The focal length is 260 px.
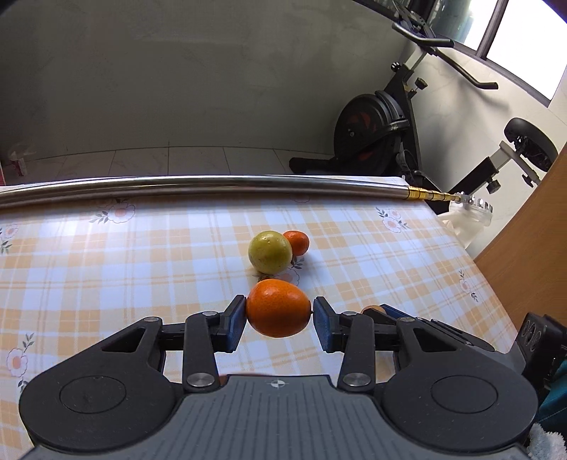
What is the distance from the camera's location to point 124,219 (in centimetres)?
29.6

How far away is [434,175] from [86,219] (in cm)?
135.2

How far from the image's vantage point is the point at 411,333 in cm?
8.2

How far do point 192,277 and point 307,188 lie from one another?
23.2 cm

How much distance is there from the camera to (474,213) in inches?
24.01

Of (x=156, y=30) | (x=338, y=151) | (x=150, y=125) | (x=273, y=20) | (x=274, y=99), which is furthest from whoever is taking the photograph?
(x=338, y=151)

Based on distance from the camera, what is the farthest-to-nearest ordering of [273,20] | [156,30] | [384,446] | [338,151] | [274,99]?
[338,151] > [274,99] > [273,20] > [156,30] > [384,446]

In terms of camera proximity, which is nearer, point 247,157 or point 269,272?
point 269,272

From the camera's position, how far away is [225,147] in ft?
4.504

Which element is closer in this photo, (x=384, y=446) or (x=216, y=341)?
(x=384, y=446)

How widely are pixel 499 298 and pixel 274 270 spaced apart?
0.493m

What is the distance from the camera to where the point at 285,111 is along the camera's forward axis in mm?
1311

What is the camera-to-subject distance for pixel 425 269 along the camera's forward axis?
14.92 inches

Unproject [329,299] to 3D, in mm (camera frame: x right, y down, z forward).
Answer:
(58, 70, 299)

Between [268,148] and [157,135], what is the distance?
2.045 ft

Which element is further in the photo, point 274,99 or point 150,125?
point 274,99

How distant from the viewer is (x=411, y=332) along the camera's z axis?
83mm

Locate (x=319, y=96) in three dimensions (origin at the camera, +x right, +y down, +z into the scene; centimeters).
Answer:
(21.8, -78.0, 128.3)

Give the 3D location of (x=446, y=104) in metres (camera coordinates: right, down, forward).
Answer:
(0.820, -0.659, 0.985)

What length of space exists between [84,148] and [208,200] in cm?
124.0

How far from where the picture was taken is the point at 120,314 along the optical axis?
21.9 centimetres

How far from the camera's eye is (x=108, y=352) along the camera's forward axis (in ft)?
0.205
